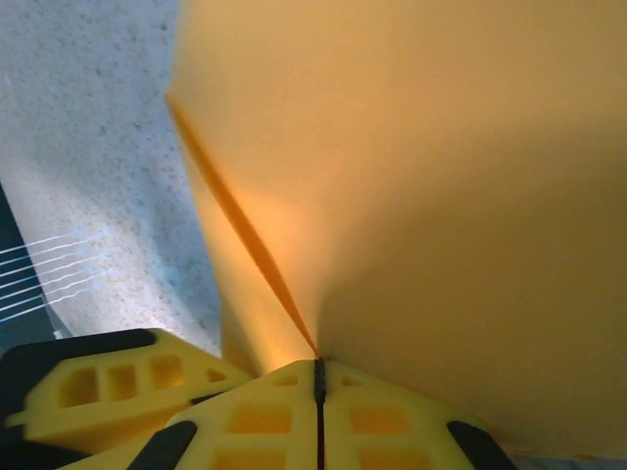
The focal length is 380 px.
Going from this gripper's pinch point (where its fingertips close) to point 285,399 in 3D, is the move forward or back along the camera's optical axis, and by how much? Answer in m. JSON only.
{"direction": "back", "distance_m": 0.023}

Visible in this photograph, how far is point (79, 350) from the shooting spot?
0.110 m

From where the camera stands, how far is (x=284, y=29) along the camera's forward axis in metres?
0.075

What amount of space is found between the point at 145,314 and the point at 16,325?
60.0 cm

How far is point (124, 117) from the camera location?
0.482 ft

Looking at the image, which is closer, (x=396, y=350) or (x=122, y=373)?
(x=396, y=350)

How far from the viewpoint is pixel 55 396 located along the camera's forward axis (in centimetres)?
9.9

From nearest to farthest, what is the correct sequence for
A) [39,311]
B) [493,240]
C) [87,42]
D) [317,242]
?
1. [493,240]
2. [317,242]
3. [87,42]
4. [39,311]

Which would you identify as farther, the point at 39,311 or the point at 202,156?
the point at 39,311

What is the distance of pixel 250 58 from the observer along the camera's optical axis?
0.085 metres

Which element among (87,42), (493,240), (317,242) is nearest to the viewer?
(493,240)

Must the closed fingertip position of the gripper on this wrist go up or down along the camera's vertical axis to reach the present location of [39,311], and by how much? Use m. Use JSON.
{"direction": "down", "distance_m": 0.092}

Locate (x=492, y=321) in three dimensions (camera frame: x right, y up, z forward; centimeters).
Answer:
(2.9, -1.3, 6.2)

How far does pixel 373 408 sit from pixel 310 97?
0.060m

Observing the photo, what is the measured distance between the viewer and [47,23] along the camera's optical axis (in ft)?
0.583

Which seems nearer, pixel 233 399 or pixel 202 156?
pixel 233 399

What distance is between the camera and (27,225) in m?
0.489

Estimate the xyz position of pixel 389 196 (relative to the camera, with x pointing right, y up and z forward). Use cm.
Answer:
(1.3, 0.8, 6.8)

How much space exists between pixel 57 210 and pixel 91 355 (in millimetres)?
255

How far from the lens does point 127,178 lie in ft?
0.545

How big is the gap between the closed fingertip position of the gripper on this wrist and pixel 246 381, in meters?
0.034

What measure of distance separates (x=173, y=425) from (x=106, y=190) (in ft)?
0.547

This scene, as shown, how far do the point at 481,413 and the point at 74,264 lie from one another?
0.356 metres

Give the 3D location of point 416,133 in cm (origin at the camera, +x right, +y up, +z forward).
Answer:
(1.6, 1.7, 6.1)

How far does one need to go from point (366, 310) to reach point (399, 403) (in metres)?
0.019

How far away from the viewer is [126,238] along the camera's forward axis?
19.5 centimetres

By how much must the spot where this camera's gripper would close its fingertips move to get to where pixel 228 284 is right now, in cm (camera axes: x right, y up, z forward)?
(-2.9, 2.0, 2.8)
